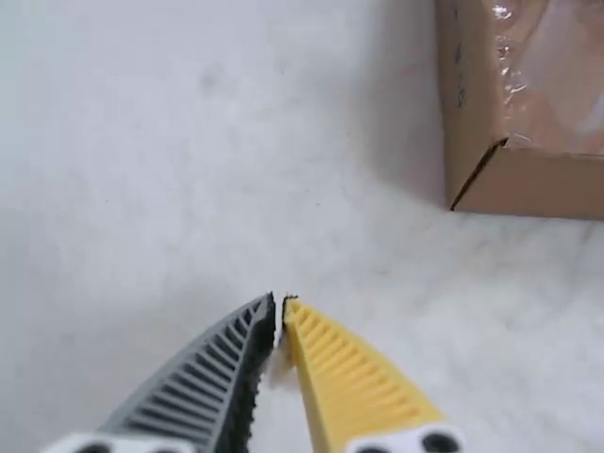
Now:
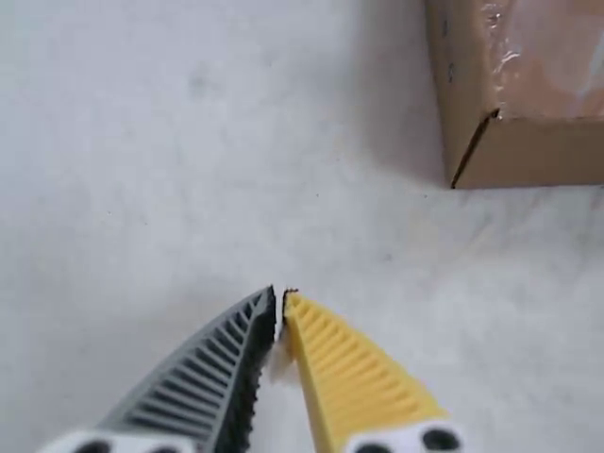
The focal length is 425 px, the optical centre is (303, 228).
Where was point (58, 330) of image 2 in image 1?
[46, 321]
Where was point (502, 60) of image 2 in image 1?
[511, 92]
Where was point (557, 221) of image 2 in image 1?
[550, 249]
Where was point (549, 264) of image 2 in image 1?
[540, 291]
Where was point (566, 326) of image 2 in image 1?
[552, 352]
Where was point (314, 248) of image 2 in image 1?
[313, 257]
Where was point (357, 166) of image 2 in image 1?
[360, 179]
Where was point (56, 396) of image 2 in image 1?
[40, 389]
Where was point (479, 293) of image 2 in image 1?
[471, 315]
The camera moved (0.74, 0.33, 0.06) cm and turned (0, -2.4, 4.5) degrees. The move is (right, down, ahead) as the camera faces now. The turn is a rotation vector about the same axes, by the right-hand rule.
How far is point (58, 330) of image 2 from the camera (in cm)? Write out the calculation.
Same point in image 1: (46, 321)
Lens distortion: small
Without the rotation = (46, 321) rotated by (0, 2.4, -4.5) degrees = (78, 338)
Disparity in x = 78 − 58 = 20 px
Pixels from centre = 78 − 303 = -225 px
Depth = (focal length × move right − pixels from centre × move ahead) / disparity = (425 × 0.74 − (-225) × 0.06) / 20 = (314.5 − (-13.5)) / 20 = 328 / 20 = 16.4 cm
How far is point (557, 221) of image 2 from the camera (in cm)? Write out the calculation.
Same point in image 1: (550, 249)
Lens distortion: small
Without the rotation = (550, 249) rotated by (0, 2.4, -4.5) degrees = (575, 229)
Disparity in x = 575 − 557 = 18 px
Pixels from centre = 575 − 303 = 272 px
Depth = (focal length × move right − pixels from centre × move ahead) / disparity = (425 × 0.74 − 272 × 0.06) / 18 = (314.5 − 16.32) / 18 = 298.18 / 18 = 16.6 cm
